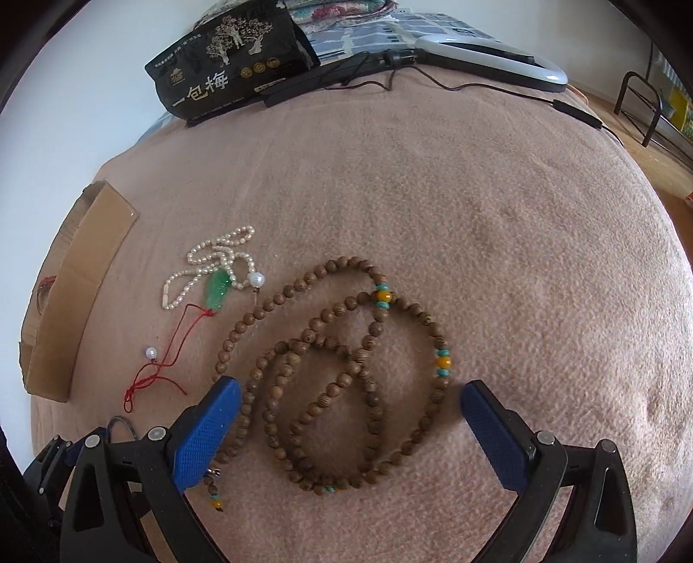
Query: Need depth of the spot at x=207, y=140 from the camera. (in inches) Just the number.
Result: 10
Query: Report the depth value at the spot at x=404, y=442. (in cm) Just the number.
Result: 10
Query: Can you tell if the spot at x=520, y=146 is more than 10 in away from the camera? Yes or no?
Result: No
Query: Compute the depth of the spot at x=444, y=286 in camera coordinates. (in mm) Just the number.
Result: 126
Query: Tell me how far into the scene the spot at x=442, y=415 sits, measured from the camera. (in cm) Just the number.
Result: 10
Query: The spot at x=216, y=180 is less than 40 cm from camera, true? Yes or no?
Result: Yes
